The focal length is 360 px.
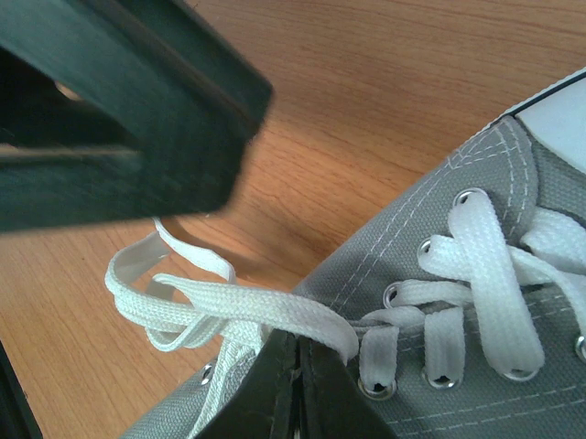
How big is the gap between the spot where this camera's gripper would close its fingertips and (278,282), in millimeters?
66

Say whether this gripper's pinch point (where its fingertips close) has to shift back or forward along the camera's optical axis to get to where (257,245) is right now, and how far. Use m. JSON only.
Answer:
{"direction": "forward", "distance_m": 0.076}

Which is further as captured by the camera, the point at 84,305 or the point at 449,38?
the point at 84,305

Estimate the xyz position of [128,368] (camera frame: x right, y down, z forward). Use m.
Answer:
(-0.086, 0.078, 0.184)

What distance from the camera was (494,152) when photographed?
96 millimetres

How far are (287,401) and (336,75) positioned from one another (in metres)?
0.16

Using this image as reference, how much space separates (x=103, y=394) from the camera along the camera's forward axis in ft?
0.61

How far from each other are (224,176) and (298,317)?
0.04 metres

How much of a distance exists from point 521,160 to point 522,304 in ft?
0.12

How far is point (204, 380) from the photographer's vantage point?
0.358 feet

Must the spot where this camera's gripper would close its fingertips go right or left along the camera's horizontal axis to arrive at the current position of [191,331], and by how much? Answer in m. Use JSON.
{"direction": "left", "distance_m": 0.033}

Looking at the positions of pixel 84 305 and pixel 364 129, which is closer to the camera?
pixel 364 129

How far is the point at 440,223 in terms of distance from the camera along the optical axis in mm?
96

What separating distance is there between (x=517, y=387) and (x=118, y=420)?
18.1 centimetres

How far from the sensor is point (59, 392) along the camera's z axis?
7.94 inches

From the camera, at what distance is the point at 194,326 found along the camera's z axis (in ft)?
0.36

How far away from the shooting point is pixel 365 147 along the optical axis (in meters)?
0.16

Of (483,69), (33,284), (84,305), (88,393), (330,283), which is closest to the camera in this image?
(330,283)

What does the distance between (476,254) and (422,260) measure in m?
0.01

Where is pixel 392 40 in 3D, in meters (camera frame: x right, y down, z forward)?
(0.047, -0.085, 0.170)

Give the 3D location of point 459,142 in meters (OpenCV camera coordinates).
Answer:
(0.066, -0.030, 0.142)

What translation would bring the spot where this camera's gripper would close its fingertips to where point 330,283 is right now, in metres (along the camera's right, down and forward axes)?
(0.010, -0.015, 0.013)

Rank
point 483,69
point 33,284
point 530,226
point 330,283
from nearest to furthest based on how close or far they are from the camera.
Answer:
point 530,226
point 330,283
point 483,69
point 33,284

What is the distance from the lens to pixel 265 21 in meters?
0.22

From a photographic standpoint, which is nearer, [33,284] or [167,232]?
[167,232]

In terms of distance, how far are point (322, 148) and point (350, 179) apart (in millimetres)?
23

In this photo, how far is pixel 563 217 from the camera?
0.08 metres
